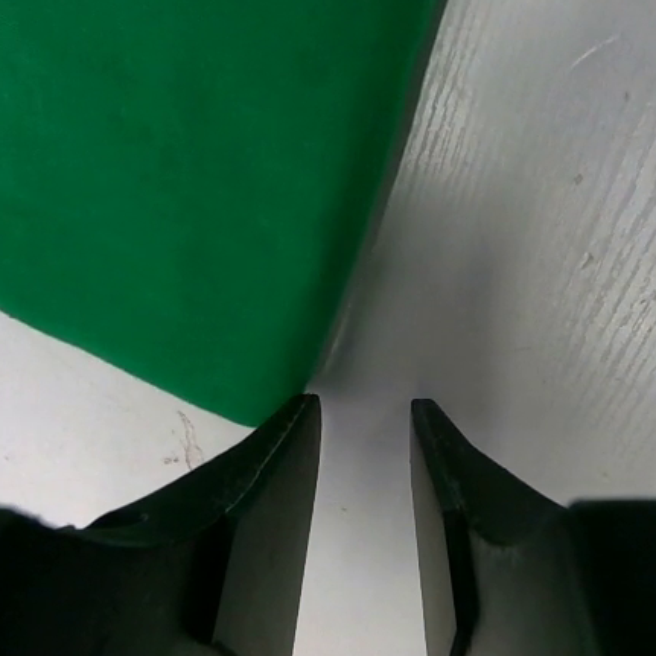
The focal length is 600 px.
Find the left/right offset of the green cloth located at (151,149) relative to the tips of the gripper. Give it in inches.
left 1.9

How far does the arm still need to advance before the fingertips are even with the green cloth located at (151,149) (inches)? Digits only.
1.5

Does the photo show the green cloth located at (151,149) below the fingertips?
no

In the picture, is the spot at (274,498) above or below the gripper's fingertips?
below

